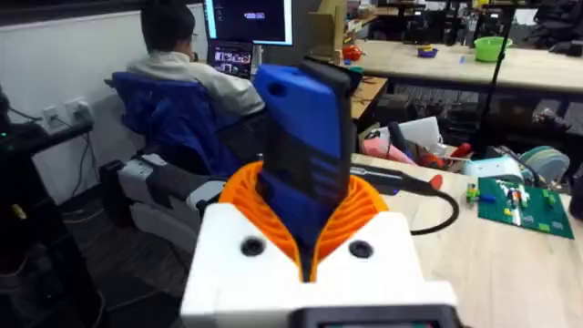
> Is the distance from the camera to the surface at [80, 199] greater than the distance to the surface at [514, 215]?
Yes.
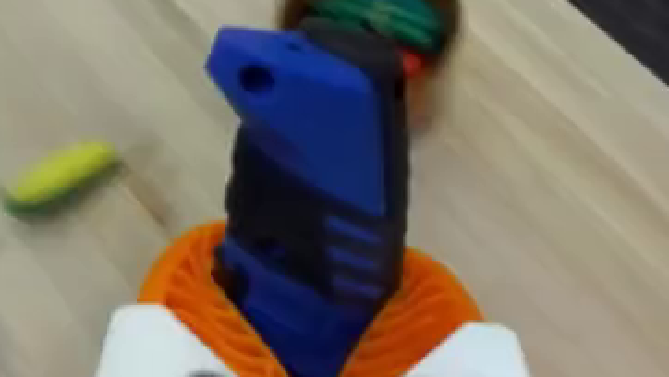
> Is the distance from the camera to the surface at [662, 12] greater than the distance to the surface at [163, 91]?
Yes.
